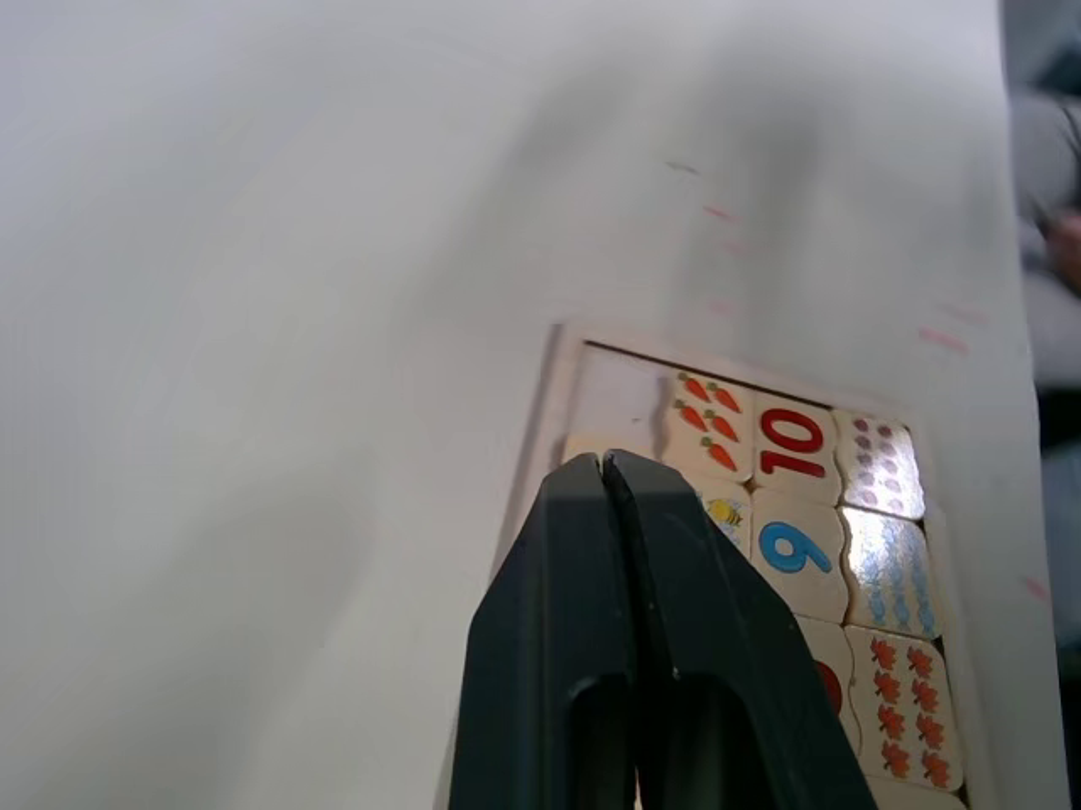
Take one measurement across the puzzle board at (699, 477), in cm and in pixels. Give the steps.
Actual size ≈ 14.2 cm
Edge pixels: (546, 374), (968, 660)
Size in pixels = √((968 - 546)² + (660 - 374)²) = 510 px
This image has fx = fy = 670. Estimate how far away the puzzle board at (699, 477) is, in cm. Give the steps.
Depth = focal length × actual size / size in pixels = 670 × 14.2 / 510 = 18.7 cm
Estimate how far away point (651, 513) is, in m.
0.074
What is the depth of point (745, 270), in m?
0.253
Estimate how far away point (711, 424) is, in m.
0.204
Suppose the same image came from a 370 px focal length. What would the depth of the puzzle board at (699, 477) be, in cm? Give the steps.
Depth = focal length × actual size / size in pixels = 370 × 14.2 / 510 = 10.3 cm
